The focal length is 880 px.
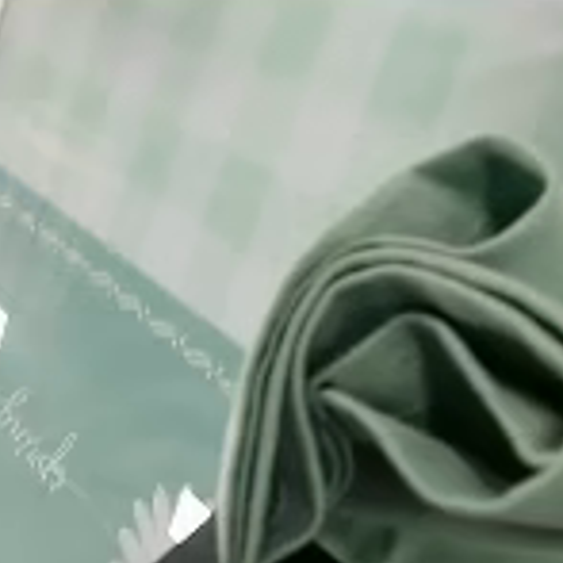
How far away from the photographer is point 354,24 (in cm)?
39.9

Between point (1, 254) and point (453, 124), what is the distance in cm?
40.5

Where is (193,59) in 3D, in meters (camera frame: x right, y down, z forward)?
(-0.048, -0.120, 0.489)

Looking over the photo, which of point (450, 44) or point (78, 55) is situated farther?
point (78, 55)

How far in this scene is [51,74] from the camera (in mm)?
612

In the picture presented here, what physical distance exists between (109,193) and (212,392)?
16.4 centimetres

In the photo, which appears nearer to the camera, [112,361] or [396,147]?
[396,147]

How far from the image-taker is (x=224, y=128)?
0.46 metres

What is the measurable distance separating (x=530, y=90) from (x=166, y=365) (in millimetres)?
240

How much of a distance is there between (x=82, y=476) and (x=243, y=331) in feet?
0.57

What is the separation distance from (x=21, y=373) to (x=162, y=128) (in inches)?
8.51

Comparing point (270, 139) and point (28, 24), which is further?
point (28, 24)

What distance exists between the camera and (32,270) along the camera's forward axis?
0.61 meters

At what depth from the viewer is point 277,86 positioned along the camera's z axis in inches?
17.02

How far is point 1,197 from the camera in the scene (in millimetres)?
655

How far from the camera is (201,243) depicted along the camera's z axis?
466 millimetres

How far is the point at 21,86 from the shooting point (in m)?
0.65

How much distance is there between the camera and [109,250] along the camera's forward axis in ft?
1.75

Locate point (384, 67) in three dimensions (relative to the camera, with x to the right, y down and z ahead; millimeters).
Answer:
(43, -90, 382)

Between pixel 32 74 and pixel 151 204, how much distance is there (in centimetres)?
19.4

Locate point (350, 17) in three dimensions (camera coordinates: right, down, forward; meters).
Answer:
(0.030, -0.116, 0.402)
